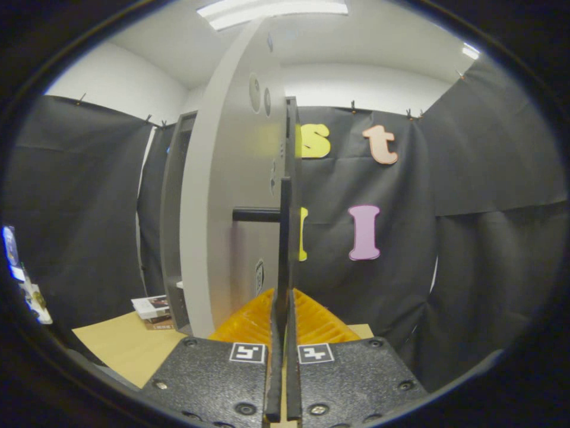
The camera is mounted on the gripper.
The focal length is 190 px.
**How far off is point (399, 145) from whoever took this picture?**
89 cm, roughly.

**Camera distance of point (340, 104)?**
Estimated at 145 cm.

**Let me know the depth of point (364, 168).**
Looks like 90 cm.

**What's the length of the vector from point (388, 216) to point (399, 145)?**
48 cm

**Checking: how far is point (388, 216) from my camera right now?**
Approximately 86 cm.

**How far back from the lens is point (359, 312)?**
Depth: 84 cm.

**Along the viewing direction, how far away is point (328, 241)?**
90 cm, roughly.

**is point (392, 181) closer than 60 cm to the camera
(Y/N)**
N.

